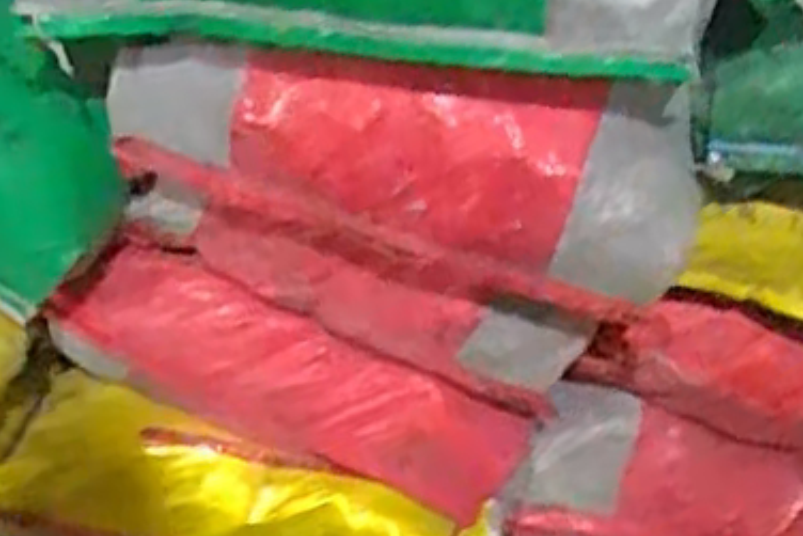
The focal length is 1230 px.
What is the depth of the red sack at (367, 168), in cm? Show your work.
Endpoints: (117, 152), (699, 205)
Real size ~ 34.0 cm
Size in pixels = sqrt((699 - 117)**2 + (205 - 152)**2) = 584 px
Depth = focal length * real size / size in pixels = 1230 * 34.0 / 584 = 71.6 cm
